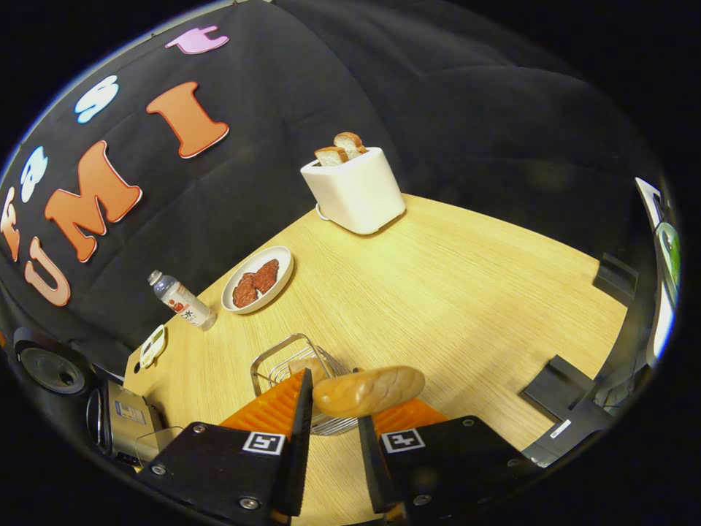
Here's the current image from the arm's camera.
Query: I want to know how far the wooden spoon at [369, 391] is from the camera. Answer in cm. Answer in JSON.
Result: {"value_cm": 8.8}
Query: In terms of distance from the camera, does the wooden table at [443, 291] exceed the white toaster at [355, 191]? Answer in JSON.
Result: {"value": false}
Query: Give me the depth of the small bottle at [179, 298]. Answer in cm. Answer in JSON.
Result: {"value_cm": 39.3}
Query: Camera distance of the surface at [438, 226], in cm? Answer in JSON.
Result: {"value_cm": 38.1}
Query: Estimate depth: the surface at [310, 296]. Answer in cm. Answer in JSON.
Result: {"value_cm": 39.0}
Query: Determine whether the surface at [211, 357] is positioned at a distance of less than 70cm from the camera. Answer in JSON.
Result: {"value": true}
